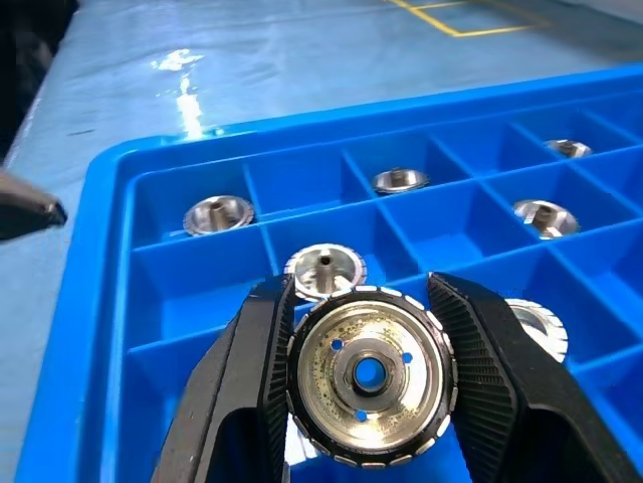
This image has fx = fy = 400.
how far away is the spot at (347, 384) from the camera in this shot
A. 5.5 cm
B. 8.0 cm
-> B
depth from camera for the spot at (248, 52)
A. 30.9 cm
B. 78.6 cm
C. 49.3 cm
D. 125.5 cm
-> C
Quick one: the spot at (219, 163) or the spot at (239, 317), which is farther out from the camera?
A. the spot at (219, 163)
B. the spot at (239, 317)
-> A
